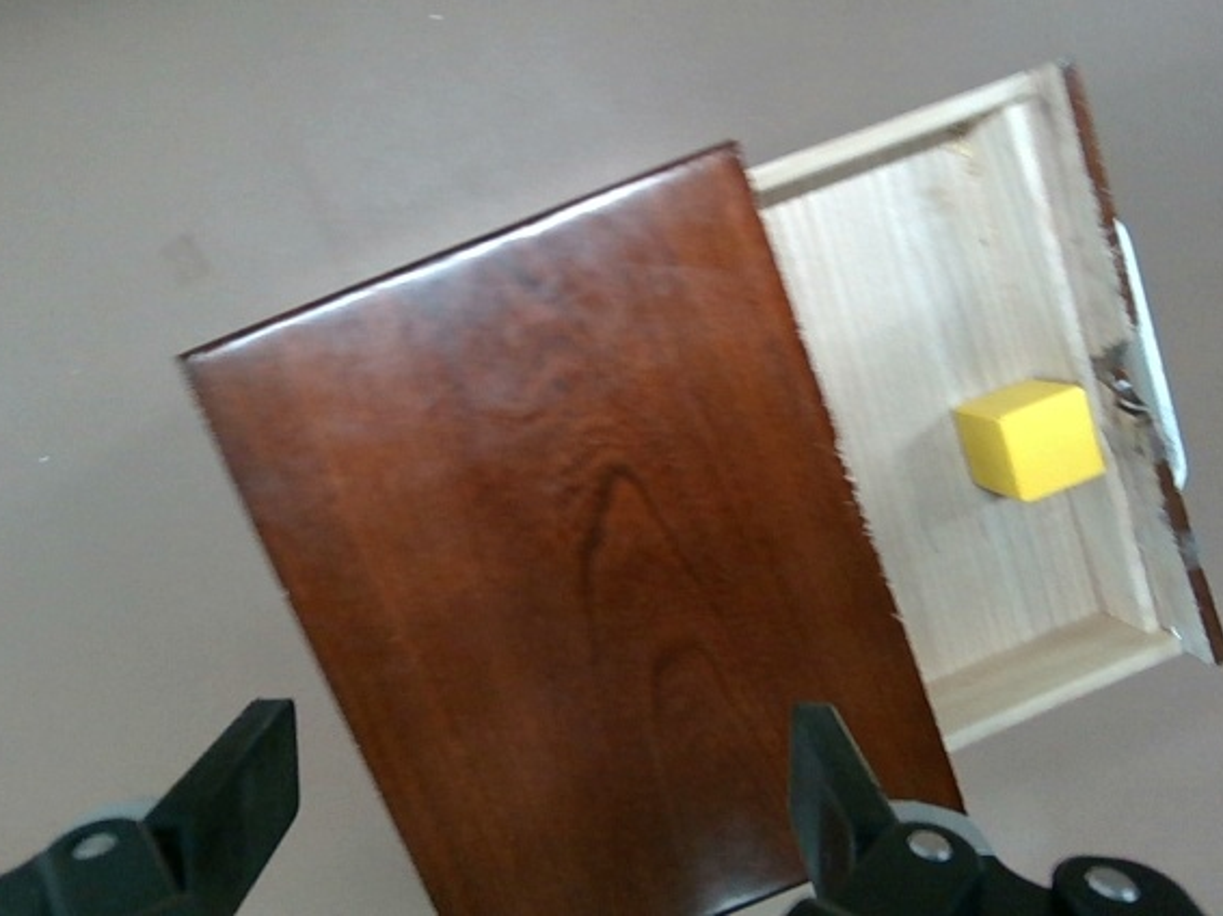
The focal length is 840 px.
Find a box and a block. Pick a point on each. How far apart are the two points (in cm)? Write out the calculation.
Box: pixel (549, 528), depth ≈ 37.2 cm
Block: pixel (1031, 441), depth ≈ 43.6 cm
Offset in the image plane ≈ 25.1 cm
Depth offset = 43.6 - 37.2 = 6.4 cm
Straight-line distance = √(offset in the image plane² + depth offset²) = √(25.1² + 6.4²) = 25.9 cm
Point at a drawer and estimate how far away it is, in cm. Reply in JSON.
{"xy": [915, 333], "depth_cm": 46.7}
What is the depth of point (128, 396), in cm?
55.6
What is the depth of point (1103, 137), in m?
0.576
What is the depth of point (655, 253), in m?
0.359
